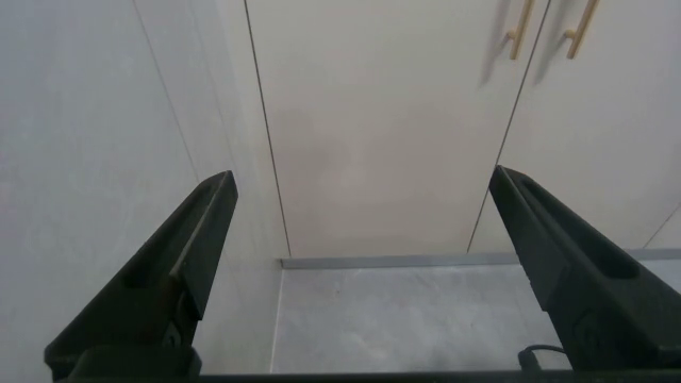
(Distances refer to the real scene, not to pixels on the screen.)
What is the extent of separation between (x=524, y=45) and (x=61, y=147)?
550 millimetres

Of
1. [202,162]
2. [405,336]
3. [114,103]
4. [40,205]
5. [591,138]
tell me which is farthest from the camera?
[405,336]

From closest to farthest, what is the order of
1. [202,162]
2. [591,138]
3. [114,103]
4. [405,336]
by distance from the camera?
1. [114,103]
2. [202,162]
3. [591,138]
4. [405,336]

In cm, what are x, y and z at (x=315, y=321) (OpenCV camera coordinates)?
(-5.4, 28.9, 78.7)

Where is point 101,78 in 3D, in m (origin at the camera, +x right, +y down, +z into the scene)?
(-0.152, -0.075, 0.220)

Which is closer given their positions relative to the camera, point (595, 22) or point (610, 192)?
point (595, 22)

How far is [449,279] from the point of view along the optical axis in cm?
86.2

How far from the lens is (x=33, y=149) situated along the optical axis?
0.173 metres

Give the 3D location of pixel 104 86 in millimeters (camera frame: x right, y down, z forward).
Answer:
(-152, -70, 223)

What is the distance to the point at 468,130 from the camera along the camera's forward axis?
0.579 m

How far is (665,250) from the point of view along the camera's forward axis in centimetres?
85.8

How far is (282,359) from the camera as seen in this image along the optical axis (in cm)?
72.7

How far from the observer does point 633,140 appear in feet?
1.959

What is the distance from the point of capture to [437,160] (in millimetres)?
616

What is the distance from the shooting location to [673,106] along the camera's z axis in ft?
1.827

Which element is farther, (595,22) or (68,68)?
(595,22)

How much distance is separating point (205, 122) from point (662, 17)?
619 millimetres

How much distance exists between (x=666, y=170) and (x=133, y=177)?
85.8cm

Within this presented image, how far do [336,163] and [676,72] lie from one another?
54.0 cm

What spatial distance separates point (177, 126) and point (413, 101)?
356 millimetres

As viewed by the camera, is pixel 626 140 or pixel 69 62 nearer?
pixel 69 62

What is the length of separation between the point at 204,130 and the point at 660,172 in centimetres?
79.8

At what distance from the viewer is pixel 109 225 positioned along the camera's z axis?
22.7 cm
